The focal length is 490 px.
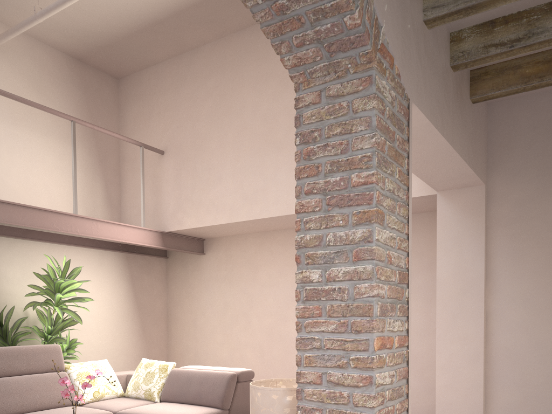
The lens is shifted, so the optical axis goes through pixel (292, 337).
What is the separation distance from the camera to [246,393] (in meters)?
4.56

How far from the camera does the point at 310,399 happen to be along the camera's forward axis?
7.34ft

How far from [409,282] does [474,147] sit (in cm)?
176

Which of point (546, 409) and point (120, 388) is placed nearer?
point (546, 409)

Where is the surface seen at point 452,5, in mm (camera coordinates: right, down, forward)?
(792, -1650, 2426)

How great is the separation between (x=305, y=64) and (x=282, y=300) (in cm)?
385

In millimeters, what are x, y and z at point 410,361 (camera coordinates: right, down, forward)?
(586, 121, 2429)

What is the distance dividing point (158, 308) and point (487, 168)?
15.0 ft

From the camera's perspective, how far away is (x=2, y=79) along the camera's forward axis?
5.08 meters

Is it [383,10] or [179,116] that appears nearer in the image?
[383,10]

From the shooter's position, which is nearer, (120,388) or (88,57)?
(120,388)

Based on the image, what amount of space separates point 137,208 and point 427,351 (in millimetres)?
3965

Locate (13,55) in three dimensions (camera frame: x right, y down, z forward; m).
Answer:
(-2.95, -2.99, 5.17)

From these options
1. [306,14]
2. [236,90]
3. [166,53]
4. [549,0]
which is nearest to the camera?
[306,14]

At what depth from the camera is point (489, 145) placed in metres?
3.95

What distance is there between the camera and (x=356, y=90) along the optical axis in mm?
2057

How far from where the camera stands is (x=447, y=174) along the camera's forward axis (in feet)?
11.9

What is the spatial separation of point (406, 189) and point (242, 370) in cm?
260

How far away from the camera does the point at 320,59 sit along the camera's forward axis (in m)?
2.07

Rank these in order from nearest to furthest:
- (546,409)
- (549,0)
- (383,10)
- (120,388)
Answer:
1. (383,10)
2. (549,0)
3. (546,409)
4. (120,388)

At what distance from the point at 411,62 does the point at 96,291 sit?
15.5ft

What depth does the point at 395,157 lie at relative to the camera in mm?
2213

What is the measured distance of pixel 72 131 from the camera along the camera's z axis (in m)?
4.89
